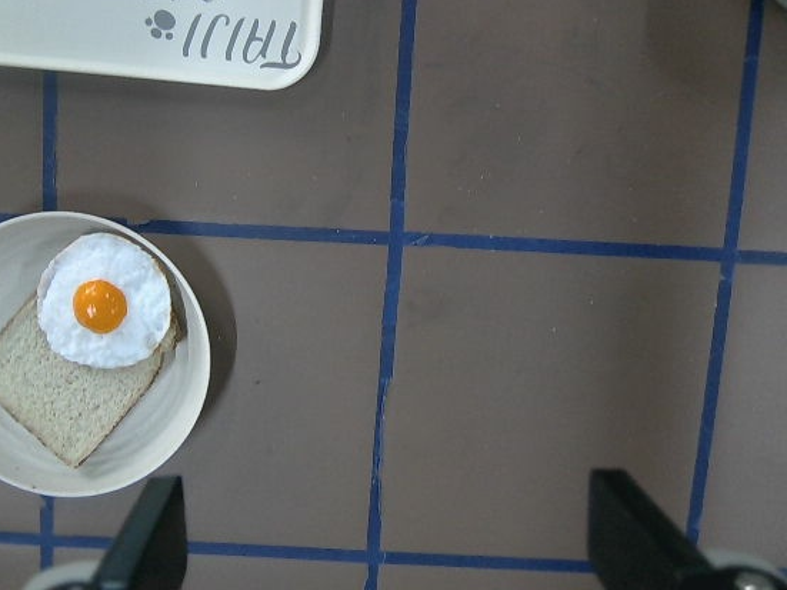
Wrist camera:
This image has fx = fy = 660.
Tell me whether the fried egg at (103, 289) sits left of the fingers. Answer: Yep
How far forward is the fried egg at (103, 289), measured from the fingertips along where the gripper points? Answer: Approx. 281 millimeters
